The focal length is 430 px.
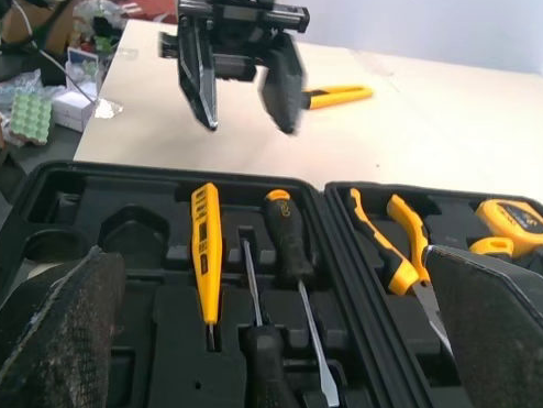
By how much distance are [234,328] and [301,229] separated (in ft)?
0.30

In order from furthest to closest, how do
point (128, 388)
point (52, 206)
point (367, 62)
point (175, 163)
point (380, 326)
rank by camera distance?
point (367, 62) → point (175, 163) → point (52, 206) → point (380, 326) → point (128, 388)

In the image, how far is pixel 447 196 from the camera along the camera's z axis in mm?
344

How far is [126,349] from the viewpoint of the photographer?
201 mm

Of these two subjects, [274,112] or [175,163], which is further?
[175,163]

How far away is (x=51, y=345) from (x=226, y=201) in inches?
9.79

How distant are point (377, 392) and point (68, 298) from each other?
16.1cm

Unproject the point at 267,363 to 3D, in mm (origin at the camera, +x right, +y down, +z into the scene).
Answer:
(-2, 72, 194)

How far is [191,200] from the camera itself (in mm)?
279

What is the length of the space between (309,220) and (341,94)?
304 millimetres

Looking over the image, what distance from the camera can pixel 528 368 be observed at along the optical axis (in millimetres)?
66

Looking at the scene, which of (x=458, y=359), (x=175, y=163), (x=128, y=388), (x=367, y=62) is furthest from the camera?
(x=367, y=62)

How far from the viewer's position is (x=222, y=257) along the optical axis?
0.25 m

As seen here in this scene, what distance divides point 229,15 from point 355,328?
0.626 ft

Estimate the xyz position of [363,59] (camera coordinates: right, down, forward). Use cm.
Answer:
(15.4, -24.3, 74.2)

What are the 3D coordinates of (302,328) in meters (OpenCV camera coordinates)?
(0.016, 0.063, 0.218)

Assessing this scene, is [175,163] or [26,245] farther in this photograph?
[175,163]

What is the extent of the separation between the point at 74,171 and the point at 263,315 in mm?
162

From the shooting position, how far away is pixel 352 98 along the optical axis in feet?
1.84

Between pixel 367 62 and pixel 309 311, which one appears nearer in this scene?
pixel 309 311

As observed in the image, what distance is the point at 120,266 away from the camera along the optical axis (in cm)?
10.1

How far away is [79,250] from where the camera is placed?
236mm

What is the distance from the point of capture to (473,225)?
31.7cm
